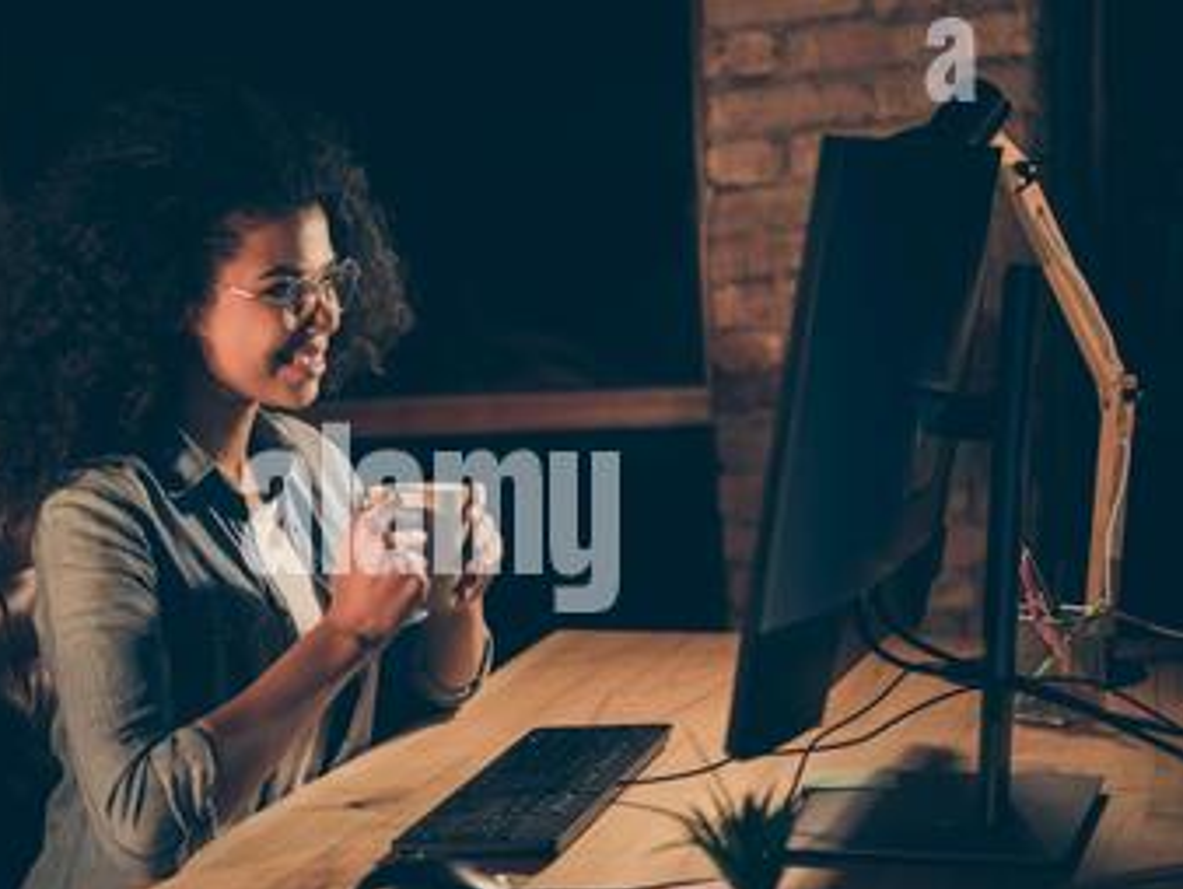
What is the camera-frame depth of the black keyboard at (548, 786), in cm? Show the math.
Edge pixels: (392, 851), (670, 726)
True size across the view ≈ 25.8 cm
Size in pixels = √((670 − 392)² + (851 − 726)²) = 305 px
Focal length ≈ 1910 px
Depth = focal length × true size ÷ size in pixels = 1910 × 25.8 ÷ 305 = 161.6 cm
